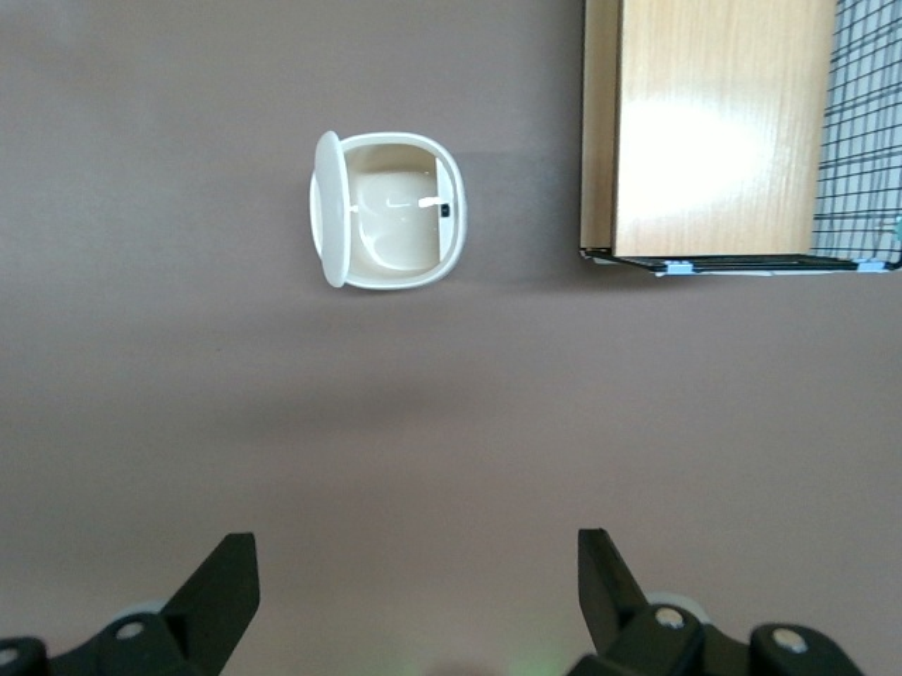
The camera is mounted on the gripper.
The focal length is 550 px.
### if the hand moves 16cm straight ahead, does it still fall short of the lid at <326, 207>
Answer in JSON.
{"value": true}

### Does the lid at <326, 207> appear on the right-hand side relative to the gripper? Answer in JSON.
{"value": false}

